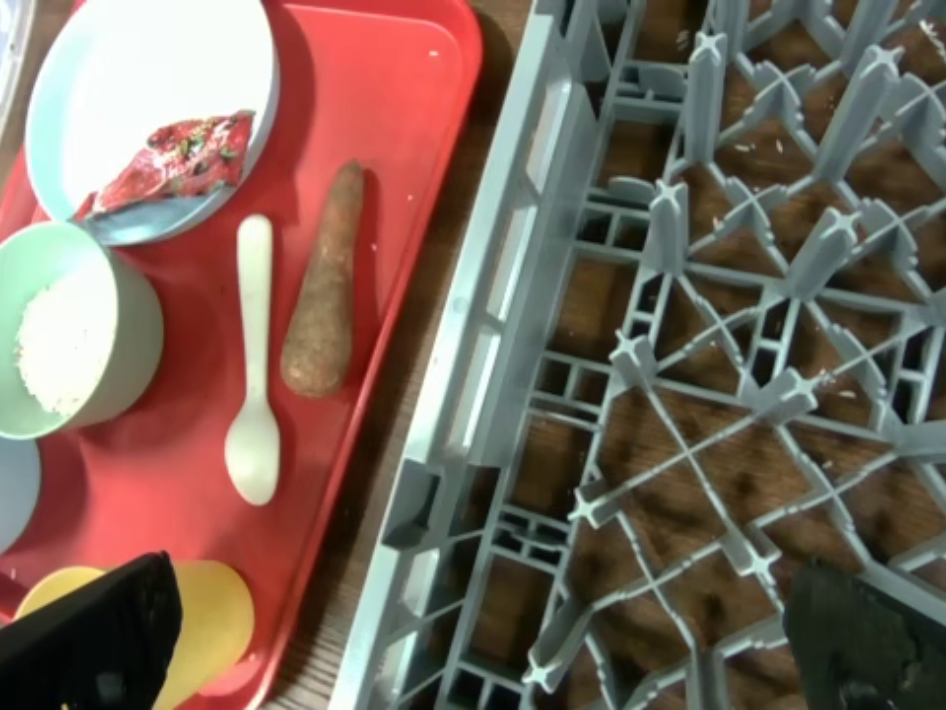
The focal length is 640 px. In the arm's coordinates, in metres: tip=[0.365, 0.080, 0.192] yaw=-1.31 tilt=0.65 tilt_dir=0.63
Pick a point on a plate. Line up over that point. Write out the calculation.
Plate: pixel (158, 62)
Where the gripper would land: (588, 517)
Gap right in the picture ~ -0.271 m
Gap up in the picture ~ 0.267 m
Picture right, in the arm's axes = (cos(yaw), sin(yaw)) = (cos(-1.31), sin(-1.31)) = (0.258, -0.966)
Picture up, in the arm's axes = (-sin(yaw), cos(yaw)) = (0.966, 0.258)
Move = gap right * picture right + gap up * picture up = -0.271 * (0.258, -0.966) + 0.267 * (0.966, 0.258) = (0.188, 0.331) m
Goal = tip + move = (0.365, 0.080) + (0.188, 0.331) = (0.553, 0.411) m
Length of the move = sqrt(0.188**2 + 0.331**2) = 0.381 m
Lined up to begin with (within 0.02 m)? 0.381 >= 0.02, so no
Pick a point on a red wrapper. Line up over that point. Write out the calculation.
Red wrapper: pixel (188, 164)
Where the gripper would land: (588, 517)
Gap right in the picture ~ -0.222 m
Gap up in the picture ~ 0.181 m
Picture right, in the arm's axes = (cos(yaw), sin(yaw)) = (cos(-1.31), sin(-1.31)) = (0.258, -0.966)
Picture up, in the arm's axes = (-sin(yaw), cos(yaw)) = (0.966, 0.258)
Move = gap right * picture right + gap up * picture up = -0.222 * (0.258, -0.966) + 0.181 * (0.966, 0.258) = (0.118, 0.261) m
Goal = tip + move = (0.365, 0.080) + (0.118, 0.261) = (0.483, 0.341) m
Length of the move = sqrt(0.118**2 + 0.261**2) = 0.286 m
Lined up to begin with (within 0.02 m)? 0.286 >= 0.02, so no
